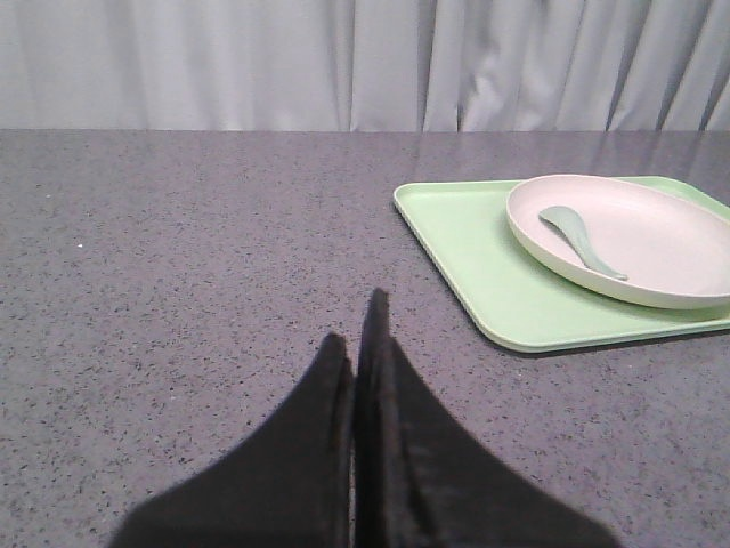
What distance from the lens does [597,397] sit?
1.205ft

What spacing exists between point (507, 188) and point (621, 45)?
36.0 centimetres

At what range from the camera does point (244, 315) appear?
1.336ft

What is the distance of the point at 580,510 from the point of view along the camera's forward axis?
294 millimetres

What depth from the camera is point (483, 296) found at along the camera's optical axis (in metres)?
0.449

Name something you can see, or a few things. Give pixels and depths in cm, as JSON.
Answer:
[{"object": "plate", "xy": [650, 240], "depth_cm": 55.7}]

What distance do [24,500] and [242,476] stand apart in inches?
10.66

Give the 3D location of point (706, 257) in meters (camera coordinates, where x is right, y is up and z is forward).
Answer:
(0.323, -0.008, 0.534)

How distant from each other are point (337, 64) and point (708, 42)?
569mm

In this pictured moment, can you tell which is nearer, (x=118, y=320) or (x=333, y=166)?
(x=118, y=320)

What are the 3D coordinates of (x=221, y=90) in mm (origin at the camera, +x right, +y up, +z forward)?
(-182, 200, 710)

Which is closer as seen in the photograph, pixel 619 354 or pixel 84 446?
pixel 84 446

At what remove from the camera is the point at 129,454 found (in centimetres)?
29.9

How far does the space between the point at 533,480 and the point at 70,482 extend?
0.241 m

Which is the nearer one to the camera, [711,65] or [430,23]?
[430,23]

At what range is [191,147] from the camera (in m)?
0.670

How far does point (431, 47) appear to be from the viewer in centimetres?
74.8

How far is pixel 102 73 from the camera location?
2.171 ft
